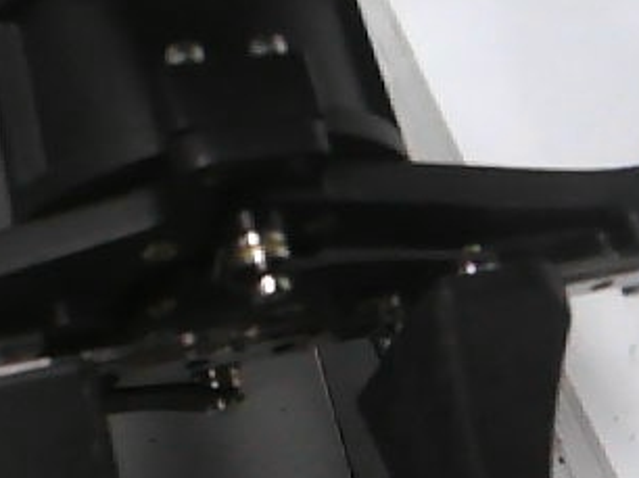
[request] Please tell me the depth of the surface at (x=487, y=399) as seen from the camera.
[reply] 6.3 in.
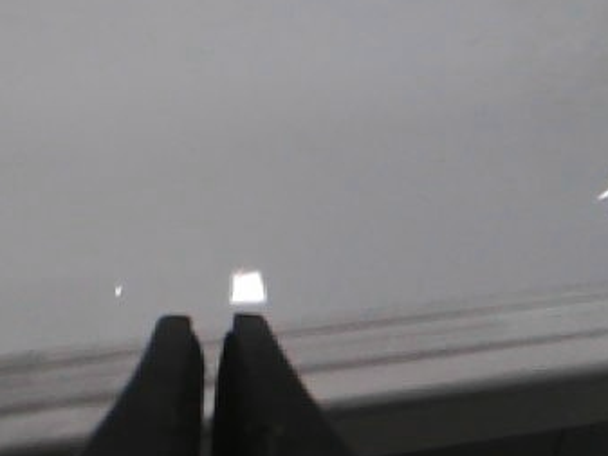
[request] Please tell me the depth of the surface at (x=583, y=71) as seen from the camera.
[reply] 8.1 in.
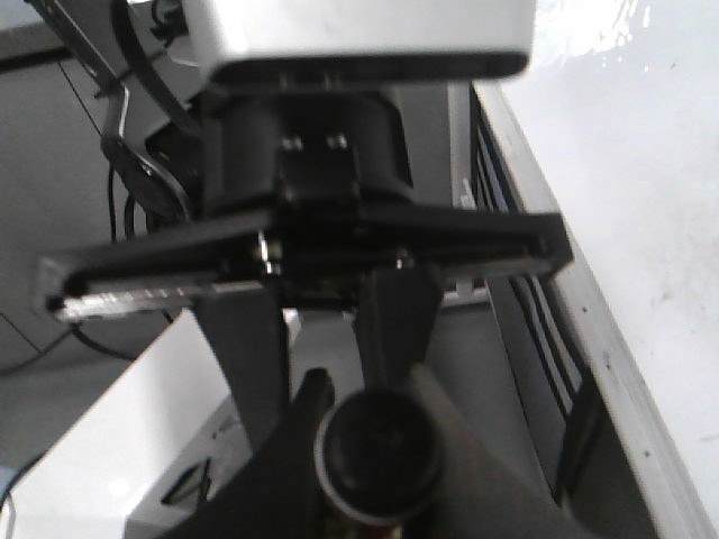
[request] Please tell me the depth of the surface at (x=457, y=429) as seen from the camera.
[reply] 3.4 in.
